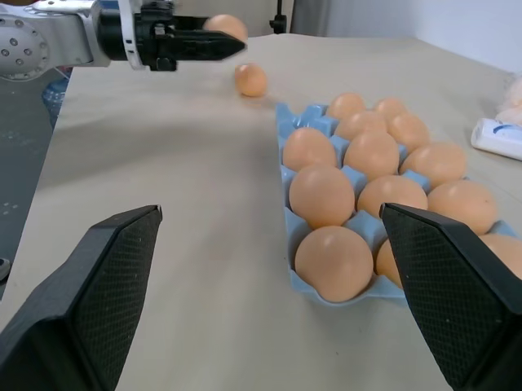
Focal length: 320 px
(1) What's the distance to the egg at x=334, y=262 from the camera position, in cm?
Solution: ~17.6 cm.
(2) need width of the egg at x=334, y=262
I need it in cm.
Solution: ~4.1 cm.
